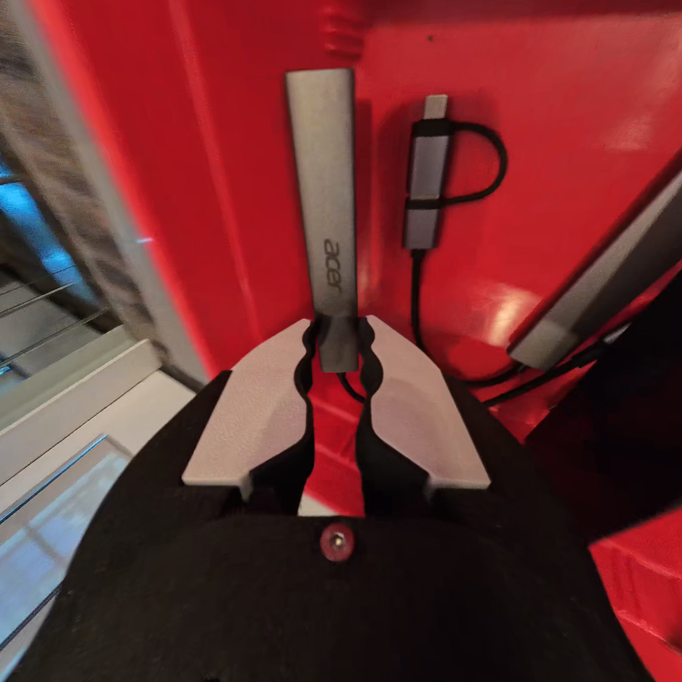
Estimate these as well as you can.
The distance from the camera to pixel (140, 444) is 98.3 in.
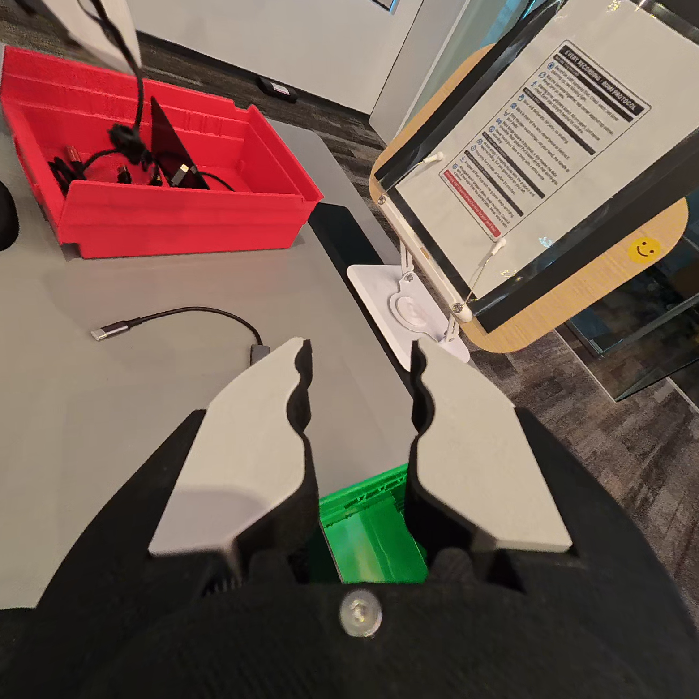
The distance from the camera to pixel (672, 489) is 79.5 in.
